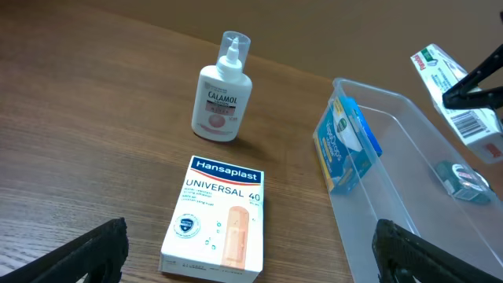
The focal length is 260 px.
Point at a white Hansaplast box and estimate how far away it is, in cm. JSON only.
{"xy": [212, 250], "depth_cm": 20.3}
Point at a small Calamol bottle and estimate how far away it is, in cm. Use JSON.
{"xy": [224, 85], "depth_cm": 28.7}
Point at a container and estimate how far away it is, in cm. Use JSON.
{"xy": [381, 199], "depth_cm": 23.9}
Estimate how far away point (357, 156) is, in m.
0.293
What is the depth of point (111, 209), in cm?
24.2
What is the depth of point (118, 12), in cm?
55.9
